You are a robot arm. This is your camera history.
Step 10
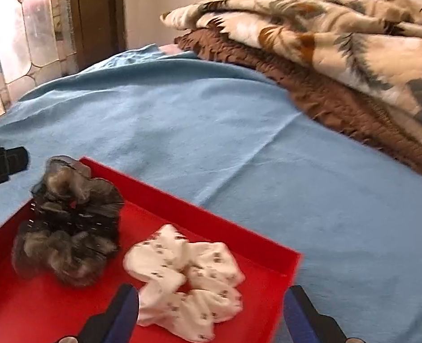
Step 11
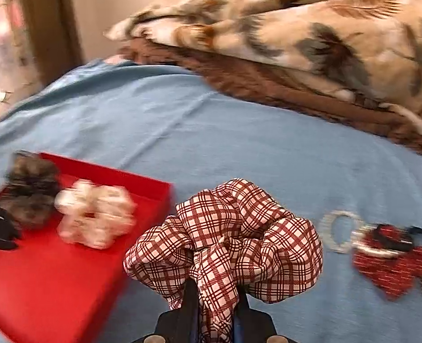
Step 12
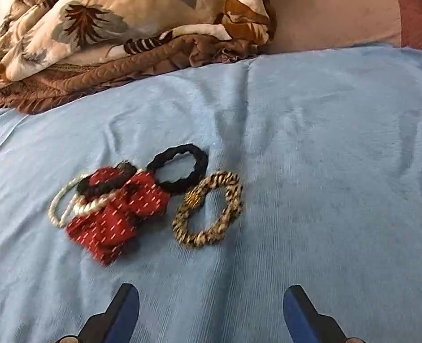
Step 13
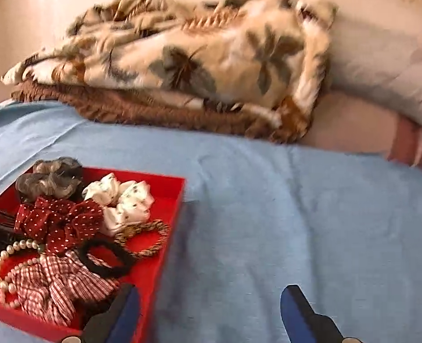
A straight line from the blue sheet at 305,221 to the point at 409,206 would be 10.1 in long.
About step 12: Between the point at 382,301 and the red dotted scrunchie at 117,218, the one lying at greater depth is the red dotted scrunchie at 117,218.
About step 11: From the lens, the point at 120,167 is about 15.3 in away.
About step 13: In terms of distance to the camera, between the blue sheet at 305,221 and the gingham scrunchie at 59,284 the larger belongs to the blue sheet.
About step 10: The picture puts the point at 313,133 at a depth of 17.0 in.
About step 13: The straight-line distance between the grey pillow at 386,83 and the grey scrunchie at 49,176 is 27.0 in.
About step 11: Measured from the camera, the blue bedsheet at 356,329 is 8.0 in away.
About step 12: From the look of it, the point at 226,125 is 10.7 in from the camera.
